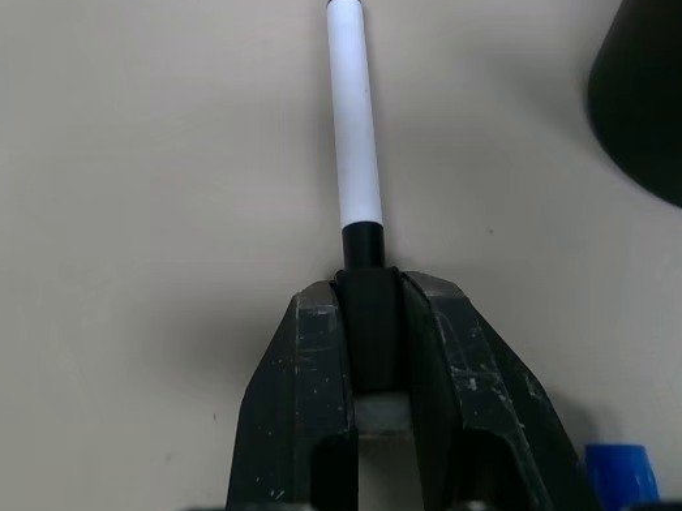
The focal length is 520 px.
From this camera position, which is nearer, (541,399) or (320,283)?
(541,399)

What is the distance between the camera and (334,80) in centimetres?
12.1

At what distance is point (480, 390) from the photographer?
67mm

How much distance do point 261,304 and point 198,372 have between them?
1.9cm

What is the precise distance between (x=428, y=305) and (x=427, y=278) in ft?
0.042

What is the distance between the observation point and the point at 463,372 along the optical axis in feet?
0.228

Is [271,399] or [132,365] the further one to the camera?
[132,365]

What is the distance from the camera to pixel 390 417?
88 millimetres

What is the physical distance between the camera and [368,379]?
0.288 ft

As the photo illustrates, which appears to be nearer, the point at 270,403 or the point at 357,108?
the point at 270,403

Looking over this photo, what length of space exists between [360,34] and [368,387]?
86 mm

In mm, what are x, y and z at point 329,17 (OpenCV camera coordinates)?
(-3, -60, 129)

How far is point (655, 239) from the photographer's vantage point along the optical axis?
116 mm

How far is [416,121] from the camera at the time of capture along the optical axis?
12.5cm

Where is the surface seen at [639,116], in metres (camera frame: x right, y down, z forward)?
(0.064, -0.030, 0.111)

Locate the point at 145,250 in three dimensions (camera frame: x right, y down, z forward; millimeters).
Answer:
(-44, -1, 114)

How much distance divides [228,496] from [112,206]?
8.3cm

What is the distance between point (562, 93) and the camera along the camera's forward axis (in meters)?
0.130

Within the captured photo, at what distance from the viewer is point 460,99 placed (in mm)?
127

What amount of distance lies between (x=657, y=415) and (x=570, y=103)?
7.4 centimetres

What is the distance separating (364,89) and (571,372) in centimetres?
7.5

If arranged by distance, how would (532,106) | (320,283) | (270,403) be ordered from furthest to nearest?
(532,106)
(320,283)
(270,403)

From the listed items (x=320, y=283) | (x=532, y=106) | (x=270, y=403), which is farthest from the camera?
(x=532, y=106)
